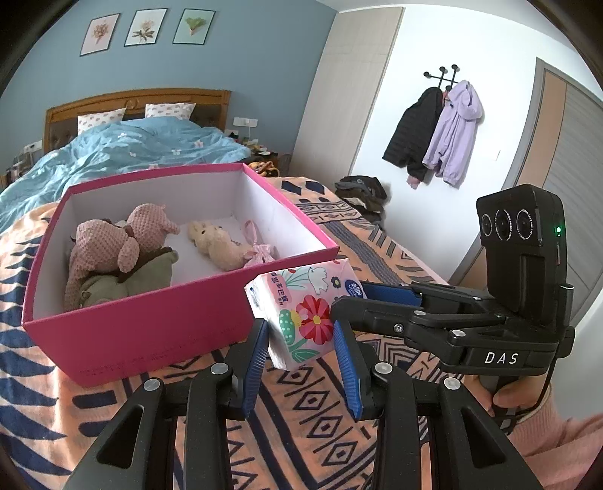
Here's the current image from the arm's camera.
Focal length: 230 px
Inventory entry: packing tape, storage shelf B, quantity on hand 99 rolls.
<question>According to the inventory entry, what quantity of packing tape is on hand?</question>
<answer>99 rolls</answer>
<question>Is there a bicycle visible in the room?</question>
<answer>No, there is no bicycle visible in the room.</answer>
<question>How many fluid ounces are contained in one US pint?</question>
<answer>16 fluid ounces</answer>
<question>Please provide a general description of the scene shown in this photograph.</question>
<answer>The photograph shows a bedroom in which black gripper devices are being used near an open box of soft toys, with one gripper holding a small package. The box rests on a patterned cloth, and a bed with a wooden headboard stands behind it. Framed pictures and hanging garments are visible on the walls.</answer>
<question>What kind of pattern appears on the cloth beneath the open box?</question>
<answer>A geometric pattern with diamonds and stripes</answer>
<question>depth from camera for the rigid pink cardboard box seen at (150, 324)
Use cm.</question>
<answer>13.8 centimeters or so.</answer>
